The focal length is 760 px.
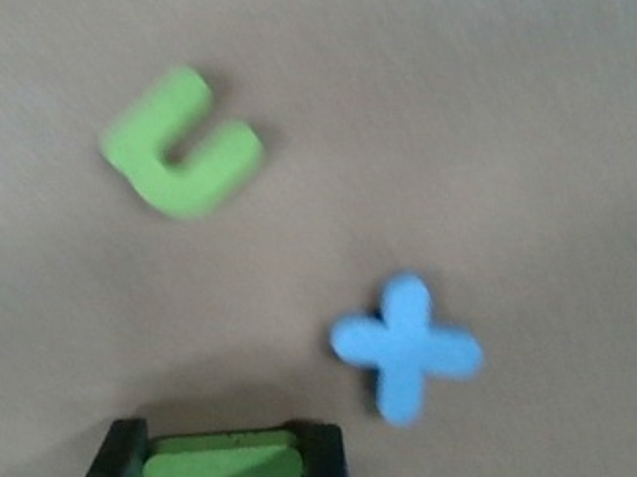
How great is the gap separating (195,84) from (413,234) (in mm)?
53

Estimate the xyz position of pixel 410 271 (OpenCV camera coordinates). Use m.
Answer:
(0.019, 0.007, 0.157)

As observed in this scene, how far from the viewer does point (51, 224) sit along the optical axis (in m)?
0.149

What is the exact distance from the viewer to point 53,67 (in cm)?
14.4

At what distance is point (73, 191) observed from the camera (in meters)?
0.148

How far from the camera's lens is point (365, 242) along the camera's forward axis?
0.510 feet

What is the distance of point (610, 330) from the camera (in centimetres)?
16.3

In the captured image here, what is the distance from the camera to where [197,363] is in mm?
157

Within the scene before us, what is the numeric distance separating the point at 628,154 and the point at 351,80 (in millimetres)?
59

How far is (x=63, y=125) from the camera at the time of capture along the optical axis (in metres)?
0.146

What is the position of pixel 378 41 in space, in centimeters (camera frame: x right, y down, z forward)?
(1.2, -3.9, 14.8)

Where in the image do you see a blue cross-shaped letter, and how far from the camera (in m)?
(408,347), 0.152 m

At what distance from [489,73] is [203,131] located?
5.8cm

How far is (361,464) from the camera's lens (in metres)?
0.164

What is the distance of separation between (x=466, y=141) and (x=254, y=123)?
4.3 cm
